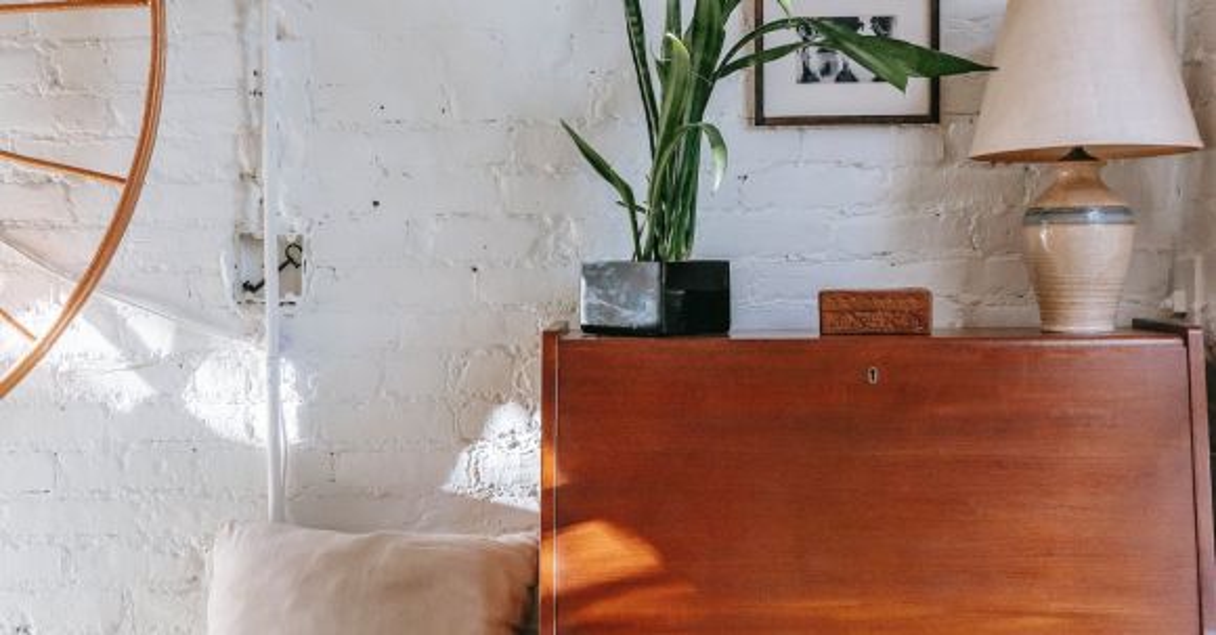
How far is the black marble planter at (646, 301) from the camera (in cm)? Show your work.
Edge pixels: (579, 297), (730, 297)
True size ≈ 20.4 cm
Apparent size = 730 − 579 = 151 px
Focal length ≈ 920 px
Depth = focal length × true size / apparent size = 920 × 20.4 / 151 = 124.3 cm
